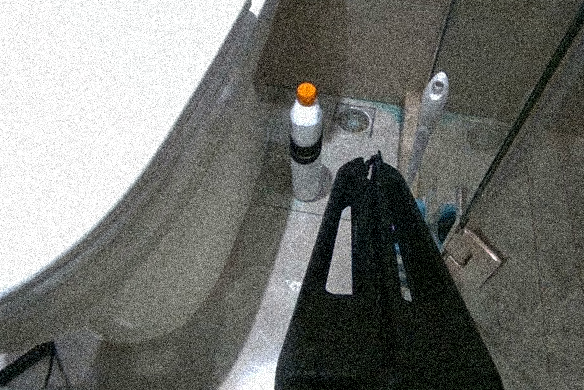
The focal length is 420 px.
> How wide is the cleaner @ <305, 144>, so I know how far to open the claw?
Probably around 2.2 in.
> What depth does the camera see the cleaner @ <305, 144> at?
The depth is 29.3 in.
